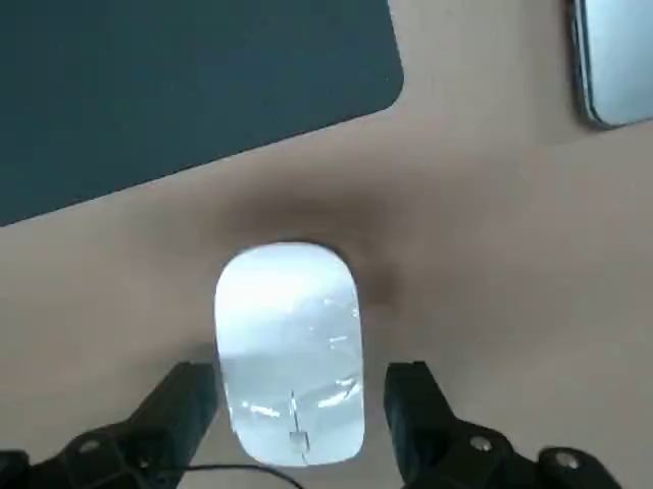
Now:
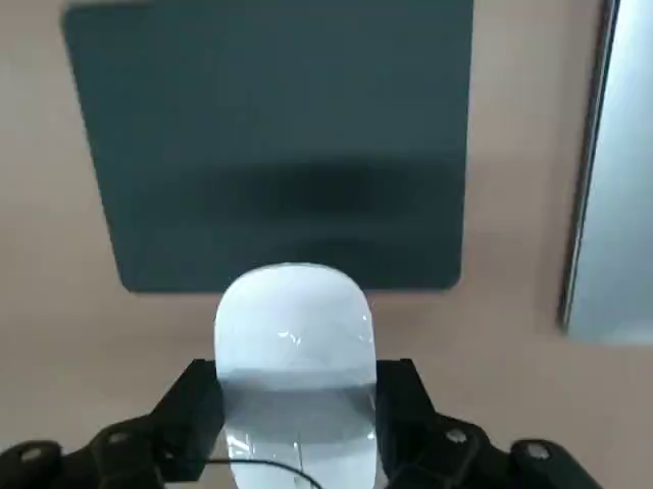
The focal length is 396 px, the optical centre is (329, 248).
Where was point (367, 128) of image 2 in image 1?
out of view
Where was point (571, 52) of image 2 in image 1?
out of view
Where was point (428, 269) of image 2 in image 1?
[353, 69]
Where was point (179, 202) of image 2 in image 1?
out of view
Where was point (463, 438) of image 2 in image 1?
on the gripper
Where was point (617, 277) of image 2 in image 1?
out of view
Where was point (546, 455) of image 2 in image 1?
on the gripper
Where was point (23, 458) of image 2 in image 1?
on the gripper
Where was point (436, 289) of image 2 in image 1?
[376, 101]
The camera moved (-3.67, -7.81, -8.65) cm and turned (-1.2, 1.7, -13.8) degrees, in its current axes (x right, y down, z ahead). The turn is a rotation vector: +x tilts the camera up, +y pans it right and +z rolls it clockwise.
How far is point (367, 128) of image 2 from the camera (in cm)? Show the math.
Same point in image 1: out of view, so can't triangulate
Depth by eye: about 20.9 cm
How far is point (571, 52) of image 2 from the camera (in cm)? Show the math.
Same point in image 1: out of view, so can't triangulate
Depth by eye: about 19.1 cm
